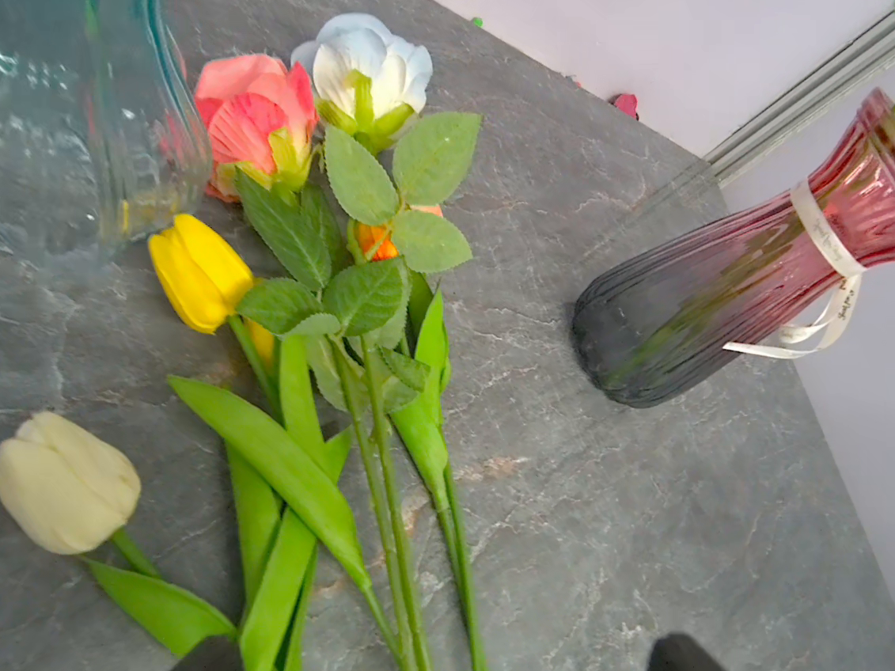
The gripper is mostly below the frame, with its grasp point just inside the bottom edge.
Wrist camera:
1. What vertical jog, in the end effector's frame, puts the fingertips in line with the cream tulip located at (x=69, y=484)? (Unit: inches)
0.8 in down.
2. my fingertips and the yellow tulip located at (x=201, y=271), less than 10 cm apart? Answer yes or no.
No.
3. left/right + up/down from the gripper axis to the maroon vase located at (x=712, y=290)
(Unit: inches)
7.0 in right, 1.2 in down.
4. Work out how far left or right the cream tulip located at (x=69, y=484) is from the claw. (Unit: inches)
4.6 in left.
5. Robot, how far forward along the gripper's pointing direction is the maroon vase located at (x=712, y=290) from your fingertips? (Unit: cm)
26.4 cm.
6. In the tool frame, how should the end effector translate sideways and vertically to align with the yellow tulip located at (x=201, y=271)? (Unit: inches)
3.7 in left, 0.8 in up.
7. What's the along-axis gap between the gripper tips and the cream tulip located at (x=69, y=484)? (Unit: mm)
72 mm.
